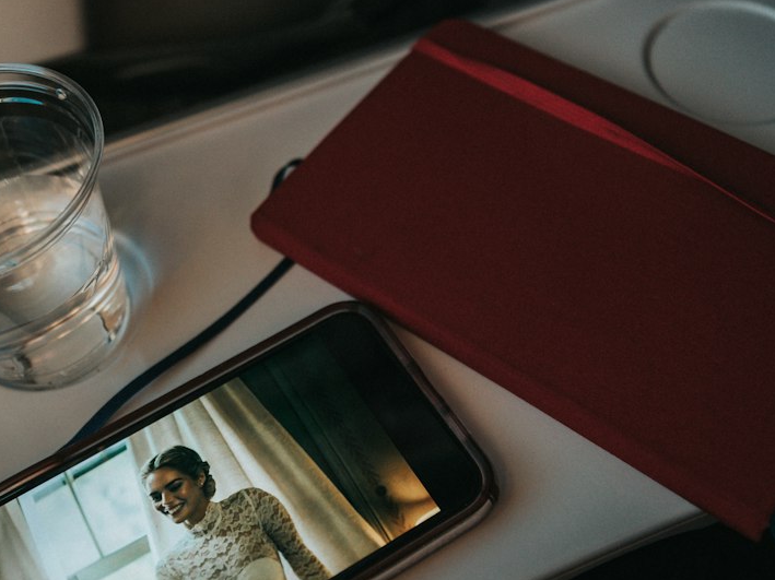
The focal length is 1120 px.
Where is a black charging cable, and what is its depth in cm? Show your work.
Location: (194, 341)
Opposite edges: (79, 439), (298, 157)
Size in the image = sqrt((298 - 79)^2 + (439 - 157)^2) = 357 px
Real size: about 9.1 cm
Depth = focal length * real size / size in the image = 1120 * 9.1 / 357 = 28.5 cm
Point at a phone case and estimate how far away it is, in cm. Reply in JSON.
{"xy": [199, 547], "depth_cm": 25.9}
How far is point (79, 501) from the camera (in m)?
0.27
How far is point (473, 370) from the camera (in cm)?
28.4
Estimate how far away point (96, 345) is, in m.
0.30
